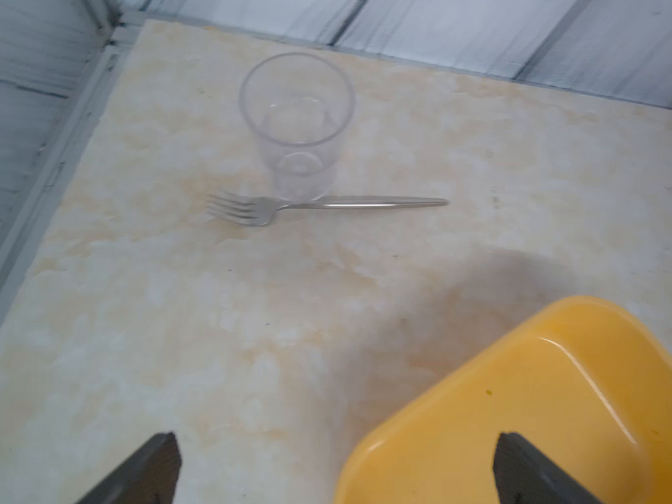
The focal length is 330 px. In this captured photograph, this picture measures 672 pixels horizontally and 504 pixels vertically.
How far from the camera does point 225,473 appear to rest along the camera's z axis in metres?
0.24

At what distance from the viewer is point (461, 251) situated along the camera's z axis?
1.158ft

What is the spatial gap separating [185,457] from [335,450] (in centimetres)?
11.2

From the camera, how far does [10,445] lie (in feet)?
0.71

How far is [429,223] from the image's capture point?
0.35m

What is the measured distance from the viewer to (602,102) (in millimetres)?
464

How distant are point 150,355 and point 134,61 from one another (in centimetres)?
25.9

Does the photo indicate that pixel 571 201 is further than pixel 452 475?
Yes

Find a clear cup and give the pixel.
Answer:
[298, 125]

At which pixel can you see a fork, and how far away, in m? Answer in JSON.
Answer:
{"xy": [323, 206], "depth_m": 0.317}

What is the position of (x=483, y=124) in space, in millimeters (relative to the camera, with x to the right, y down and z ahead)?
(175, -142, 403)

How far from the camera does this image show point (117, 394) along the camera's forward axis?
0.24 meters

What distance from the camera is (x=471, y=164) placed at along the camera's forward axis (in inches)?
15.19

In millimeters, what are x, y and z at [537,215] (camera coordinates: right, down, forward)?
(232, -39, 394)

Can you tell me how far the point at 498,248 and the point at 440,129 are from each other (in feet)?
0.46

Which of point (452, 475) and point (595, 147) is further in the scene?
point (595, 147)

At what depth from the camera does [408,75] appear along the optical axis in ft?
1.27

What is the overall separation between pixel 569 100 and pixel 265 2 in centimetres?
40.2

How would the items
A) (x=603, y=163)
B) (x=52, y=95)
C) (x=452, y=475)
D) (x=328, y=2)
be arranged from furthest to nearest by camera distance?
(x=603, y=163) > (x=328, y=2) > (x=52, y=95) > (x=452, y=475)
